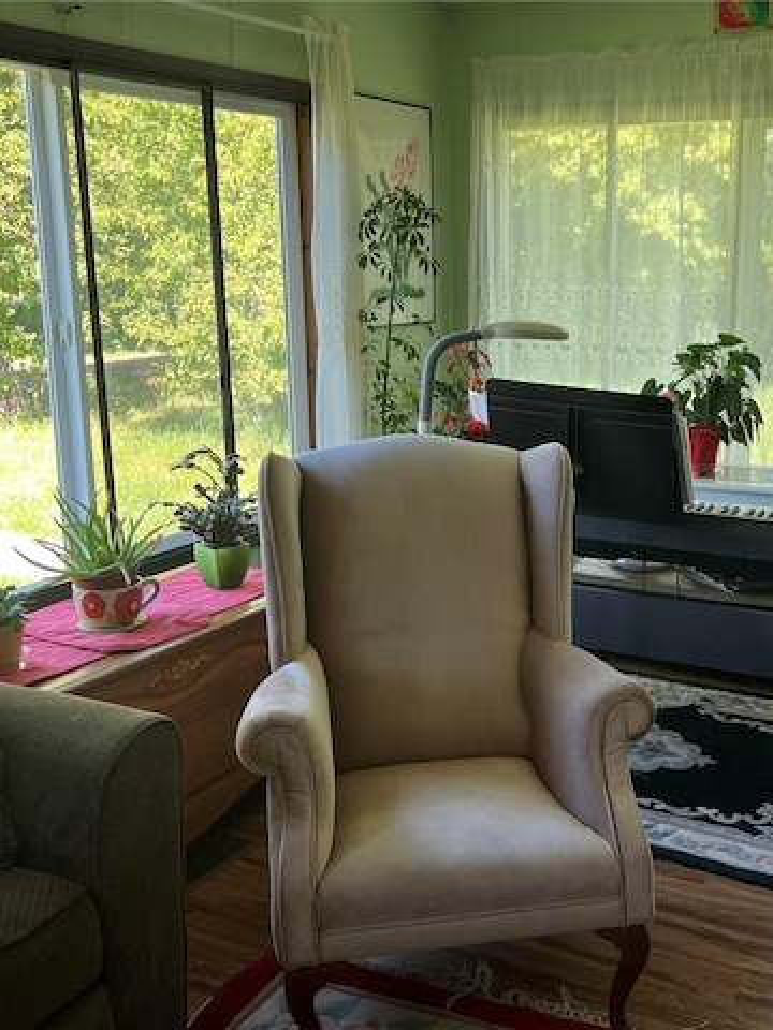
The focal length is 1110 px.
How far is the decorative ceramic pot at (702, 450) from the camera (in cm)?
369.7
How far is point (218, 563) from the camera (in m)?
2.850
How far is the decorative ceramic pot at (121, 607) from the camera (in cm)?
252.3
